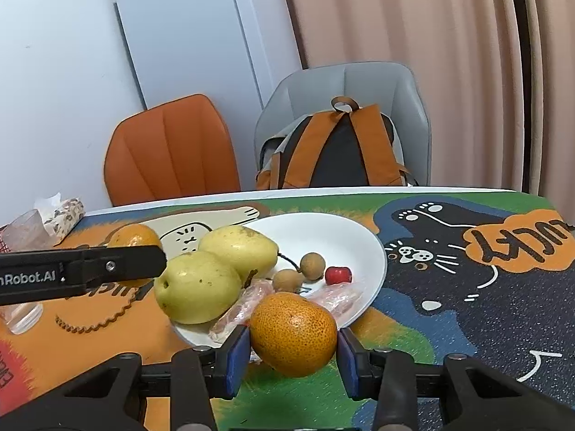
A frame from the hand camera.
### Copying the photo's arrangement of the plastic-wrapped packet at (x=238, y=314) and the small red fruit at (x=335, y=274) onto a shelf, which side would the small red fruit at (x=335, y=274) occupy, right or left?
right

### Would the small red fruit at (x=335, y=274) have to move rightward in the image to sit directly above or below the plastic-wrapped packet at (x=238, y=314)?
no

